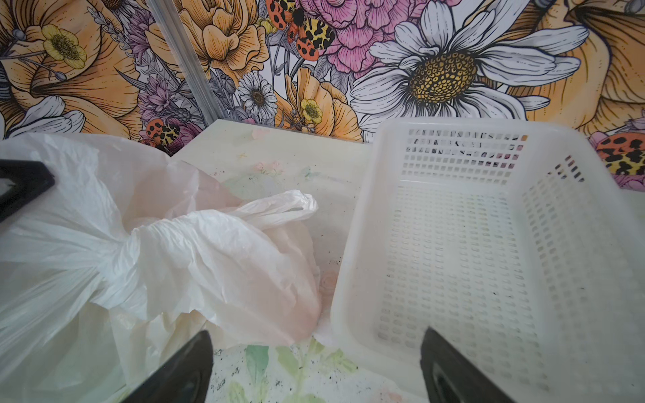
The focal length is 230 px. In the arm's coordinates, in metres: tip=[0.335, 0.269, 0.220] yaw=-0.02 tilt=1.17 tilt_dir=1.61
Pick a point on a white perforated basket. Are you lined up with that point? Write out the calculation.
White perforated basket: at (496, 248)
Going straight down, the gripper lands at: (342, 389)
Gap right in the image ≈ 0.233 m
Gap up in the image ≈ 0.148 m
Image right, in the arm's axes = (cos(yaw), sin(yaw)) = (cos(-0.02), sin(-0.02)) = (1.000, -0.020)
Image up, in the arm's axes = (-sin(yaw), cos(yaw)) = (0.020, 1.000)
Move = gap right · image right + gap up · image up = 0.233 · (1.000, -0.020) + 0.148 · (0.020, 1.000) = (0.236, 0.143) m
Goal = tip + move = (0.335, 0.269) + (0.236, 0.143) = (0.571, 0.412) m
Length of the move = √(0.236² + 0.143²) = 0.276 m
Lined up (within 0.02 m)? 0.276 ≥ 0.02, so no
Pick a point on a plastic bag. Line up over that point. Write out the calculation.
Plastic bag: at (124, 241)
Going straight down, the gripper lands at: (342, 389)
Gap right in the image ≈ -0.151 m
Gap up in the image ≈ 0.078 m
Image right, in the arm's axes = (cos(yaw), sin(yaw)) = (cos(-0.02), sin(-0.02)) = (1.000, -0.020)
Image up, in the arm's axes = (-sin(yaw), cos(yaw)) = (0.020, 1.000)
Move = gap right · image right + gap up · image up = -0.151 · (1.000, -0.020) + 0.078 · (0.020, 1.000) = (-0.149, 0.081) m
Goal = tip + move = (0.335, 0.269) + (-0.149, 0.081) = (0.186, 0.350) m
Length of the move = √((-0.149)² + 0.081²) = 0.170 m
Lined up before the move (within 0.02 m)? 0.170 ≥ 0.02, so no
